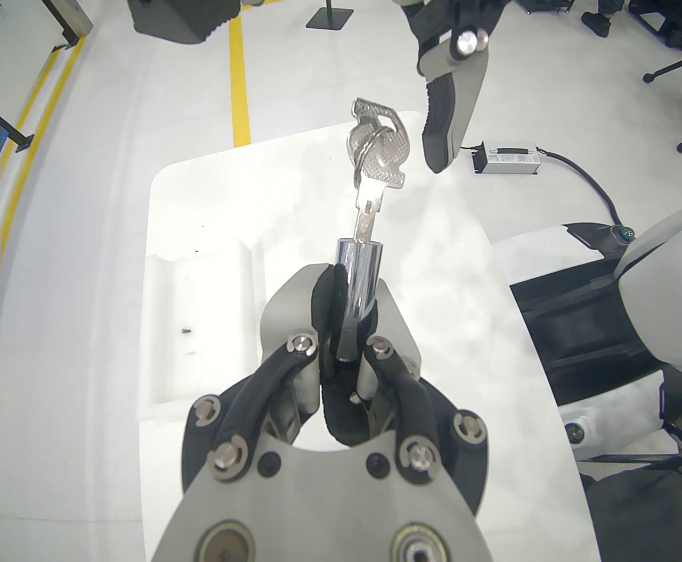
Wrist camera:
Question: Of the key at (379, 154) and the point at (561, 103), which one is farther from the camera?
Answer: The point at (561, 103).

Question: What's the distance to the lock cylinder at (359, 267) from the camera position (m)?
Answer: 0.104 metres.

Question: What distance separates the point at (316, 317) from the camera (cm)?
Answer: 10.2 centimetres.

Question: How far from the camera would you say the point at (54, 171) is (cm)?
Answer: 153.9 centimetres.

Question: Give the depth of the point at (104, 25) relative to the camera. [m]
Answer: 2.286 metres.

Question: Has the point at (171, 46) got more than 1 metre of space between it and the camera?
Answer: Yep.

